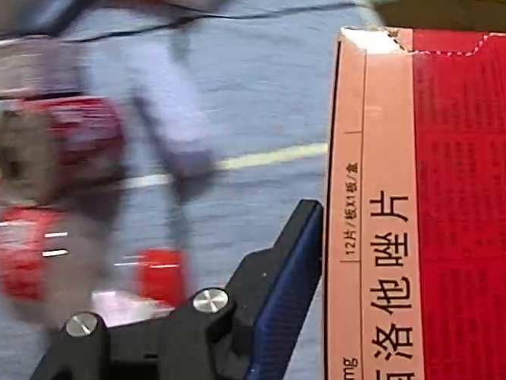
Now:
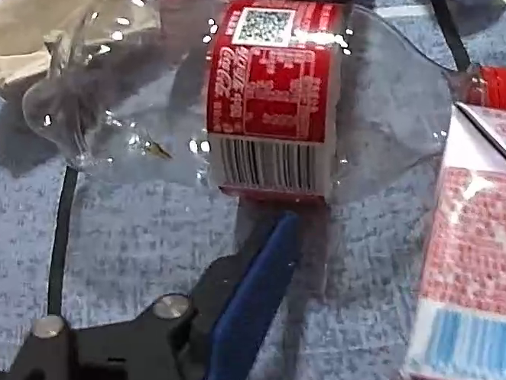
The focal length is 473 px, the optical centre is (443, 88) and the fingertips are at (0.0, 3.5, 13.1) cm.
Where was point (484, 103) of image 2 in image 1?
[139, 278]
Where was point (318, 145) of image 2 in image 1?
[45, 304]
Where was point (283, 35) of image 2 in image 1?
[23, 242]
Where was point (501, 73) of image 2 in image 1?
[155, 255]
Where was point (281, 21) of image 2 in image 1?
[23, 232]
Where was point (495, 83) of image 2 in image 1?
[149, 263]
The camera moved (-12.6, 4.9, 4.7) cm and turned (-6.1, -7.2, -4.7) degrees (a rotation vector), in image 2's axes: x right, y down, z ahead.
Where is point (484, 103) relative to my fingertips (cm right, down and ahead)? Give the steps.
In image 1: (139, 278)
Lens distortion: too large to triangulate
Depth ≈ 13.5 cm
Right of the camera = (x − centre x) × depth ÷ focal length = (484 − 443) × 13.5 ÷ 473 = 1.2 cm
Down from the camera = (y − centre y) × depth ÷ focal length = (103 − 88) × 13.5 ÷ 473 = 0.4 cm
Offset = (right, down, depth) − fingertips = (1.2, 0.4, 13.5) − (0.0, 3.5, 13.1) = (1.2, -3.1, 0.4) cm
Between the fingers? no
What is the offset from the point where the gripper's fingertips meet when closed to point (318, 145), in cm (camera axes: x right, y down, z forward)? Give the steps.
In image 1: (45, 304)
Lens distortion: too large to triangulate
Depth ≈ 11.1 cm
Right of the camera = (x − centre x) × depth ÷ focal length = (318 − 443) × 11.1 ÷ 473 = -2.9 cm
Down from the camera = (y − centre y) × depth ÷ focal length = (145 − 88) × 11.1 ÷ 473 = 1.3 cm
Offset = (right, down, depth) − fingertips = (-2.9, 1.3, 11.1) − (0.0, 3.5, 13.1) = (-2.9, -2.2, -2.0) cm
Between the fingers? no
